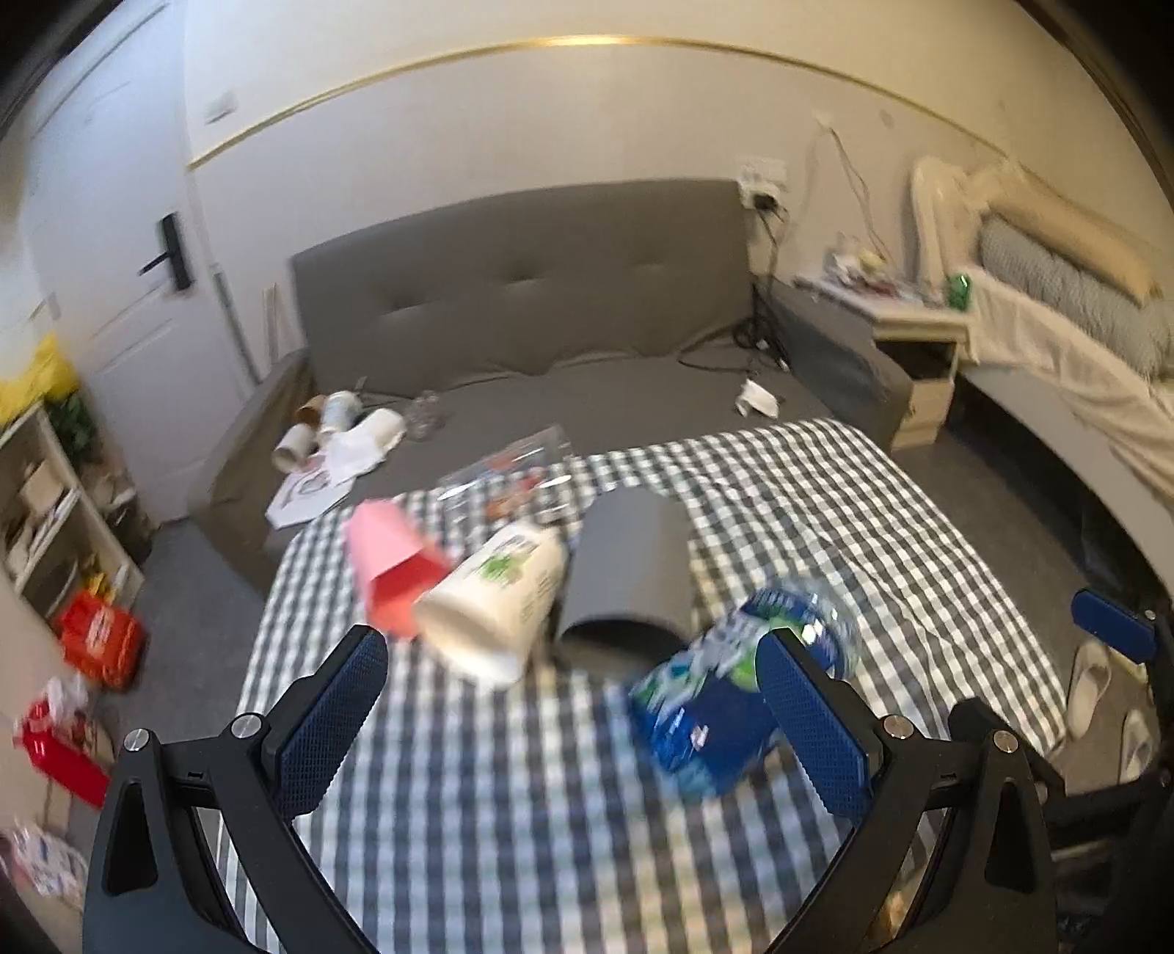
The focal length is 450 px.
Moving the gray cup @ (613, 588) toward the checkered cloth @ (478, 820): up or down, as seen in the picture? Down.
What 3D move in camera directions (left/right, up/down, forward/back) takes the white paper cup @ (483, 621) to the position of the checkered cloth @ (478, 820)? 0.1 inches left, 4.1 inches down and 1.2 inches back.
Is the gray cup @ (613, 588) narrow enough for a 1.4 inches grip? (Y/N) N.
